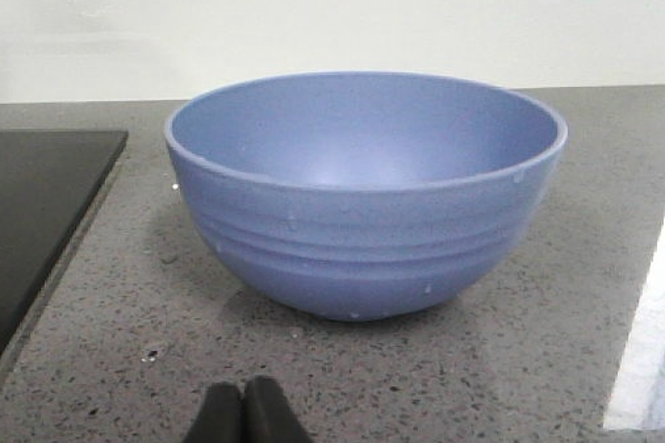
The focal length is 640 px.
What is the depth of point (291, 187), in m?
0.19
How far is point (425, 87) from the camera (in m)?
0.30
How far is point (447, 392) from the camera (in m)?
0.22
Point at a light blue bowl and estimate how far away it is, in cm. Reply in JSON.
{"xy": [359, 195], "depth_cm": 18.5}
